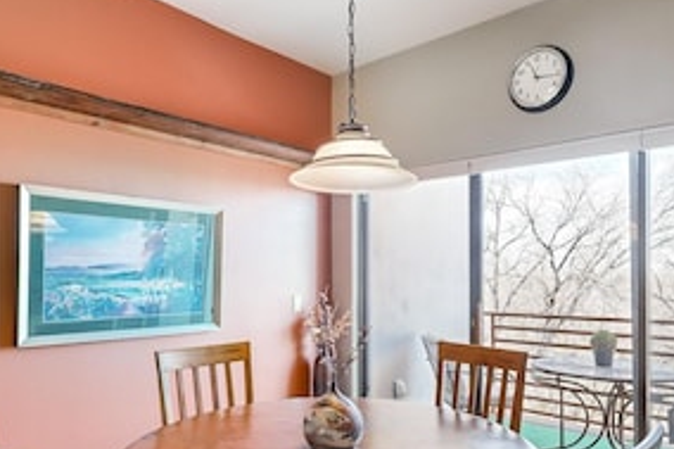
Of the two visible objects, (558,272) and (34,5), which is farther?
(558,272)

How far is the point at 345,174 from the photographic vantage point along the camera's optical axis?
1.94m

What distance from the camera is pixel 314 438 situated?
5.16 feet

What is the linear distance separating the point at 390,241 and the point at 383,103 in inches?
37.7

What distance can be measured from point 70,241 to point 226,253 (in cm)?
99

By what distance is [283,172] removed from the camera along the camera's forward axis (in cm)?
373

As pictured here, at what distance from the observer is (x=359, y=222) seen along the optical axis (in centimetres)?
408

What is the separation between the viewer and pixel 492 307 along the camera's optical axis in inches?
143

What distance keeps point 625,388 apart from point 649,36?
1.81 meters

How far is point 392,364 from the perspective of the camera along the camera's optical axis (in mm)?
4049

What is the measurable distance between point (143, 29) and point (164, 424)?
2.11 m

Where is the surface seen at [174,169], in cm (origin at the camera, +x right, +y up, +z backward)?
(-91, 28, -303)

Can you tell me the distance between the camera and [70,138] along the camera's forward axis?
258 centimetres

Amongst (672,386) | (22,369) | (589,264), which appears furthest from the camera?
(589,264)

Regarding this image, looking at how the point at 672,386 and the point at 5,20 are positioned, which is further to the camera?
the point at 672,386

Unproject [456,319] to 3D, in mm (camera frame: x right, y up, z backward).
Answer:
(759, -658, -3699)

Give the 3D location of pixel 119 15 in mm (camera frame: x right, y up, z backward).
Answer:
(-1137, 1042, -2904)

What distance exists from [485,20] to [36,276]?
2.84m

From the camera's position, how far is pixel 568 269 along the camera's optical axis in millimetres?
3518

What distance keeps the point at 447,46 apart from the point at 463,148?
658 millimetres

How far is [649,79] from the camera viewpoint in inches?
117

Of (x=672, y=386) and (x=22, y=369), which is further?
(x=672, y=386)

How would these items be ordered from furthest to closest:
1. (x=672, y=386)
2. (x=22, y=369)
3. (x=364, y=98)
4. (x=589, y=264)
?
(x=364, y=98), (x=589, y=264), (x=672, y=386), (x=22, y=369)
